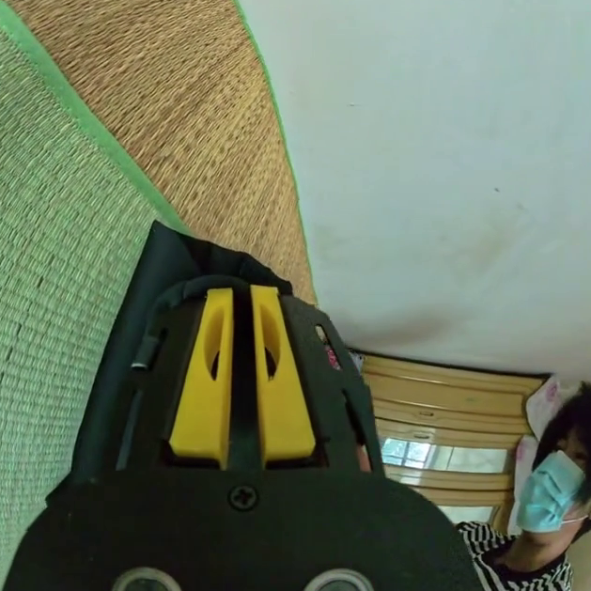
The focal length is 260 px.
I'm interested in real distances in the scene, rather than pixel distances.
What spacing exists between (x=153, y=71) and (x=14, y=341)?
240 mm

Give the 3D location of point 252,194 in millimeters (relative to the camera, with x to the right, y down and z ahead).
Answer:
(-61, -154, 380)

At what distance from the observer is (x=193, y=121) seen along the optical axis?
0.225 m

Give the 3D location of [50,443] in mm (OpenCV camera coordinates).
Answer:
(-172, 110, 117)

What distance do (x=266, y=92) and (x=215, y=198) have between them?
233 mm

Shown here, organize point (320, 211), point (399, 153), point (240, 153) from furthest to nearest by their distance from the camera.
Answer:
point (320, 211) > point (399, 153) > point (240, 153)

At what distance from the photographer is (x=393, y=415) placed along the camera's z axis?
1.590m

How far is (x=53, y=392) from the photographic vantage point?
12.3 centimetres

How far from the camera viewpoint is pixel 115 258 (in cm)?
16.8

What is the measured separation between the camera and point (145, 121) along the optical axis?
168 mm

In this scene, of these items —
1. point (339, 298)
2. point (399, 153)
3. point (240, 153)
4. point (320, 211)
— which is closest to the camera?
point (240, 153)

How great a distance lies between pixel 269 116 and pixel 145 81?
27.0cm

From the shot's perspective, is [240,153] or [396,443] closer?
[240,153]

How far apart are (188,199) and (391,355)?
1.800m

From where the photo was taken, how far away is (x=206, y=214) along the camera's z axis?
0.283m

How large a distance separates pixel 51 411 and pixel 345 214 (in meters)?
0.672

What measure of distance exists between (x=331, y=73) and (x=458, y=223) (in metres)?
0.435

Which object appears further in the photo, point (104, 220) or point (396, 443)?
point (396, 443)

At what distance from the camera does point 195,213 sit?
0.864 feet

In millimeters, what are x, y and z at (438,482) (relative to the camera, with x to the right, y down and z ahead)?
(1012, 1207, 1386)

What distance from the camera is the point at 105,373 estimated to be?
0.536 ft

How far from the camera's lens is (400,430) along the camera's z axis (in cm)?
154.9

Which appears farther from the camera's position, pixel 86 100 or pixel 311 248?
pixel 311 248
